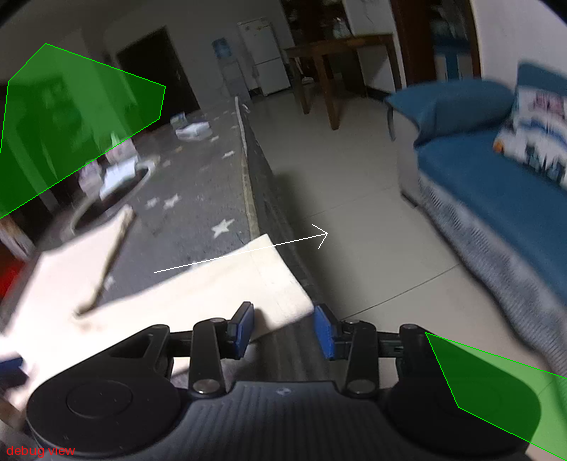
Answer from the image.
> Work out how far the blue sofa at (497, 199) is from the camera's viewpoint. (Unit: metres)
0.552 m
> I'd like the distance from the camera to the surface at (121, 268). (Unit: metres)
0.255 m
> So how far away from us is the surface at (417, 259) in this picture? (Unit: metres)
0.901 m
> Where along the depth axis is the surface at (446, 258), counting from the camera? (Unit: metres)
0.856 m
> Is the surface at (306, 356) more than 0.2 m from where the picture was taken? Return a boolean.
False
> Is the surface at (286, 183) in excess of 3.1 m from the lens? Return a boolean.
False
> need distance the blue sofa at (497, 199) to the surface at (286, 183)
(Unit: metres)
1.208 m
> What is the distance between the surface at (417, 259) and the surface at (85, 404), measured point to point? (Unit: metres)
1.024 m
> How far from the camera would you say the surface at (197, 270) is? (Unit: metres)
0.206 m
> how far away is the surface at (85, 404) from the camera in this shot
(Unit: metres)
0.038 m
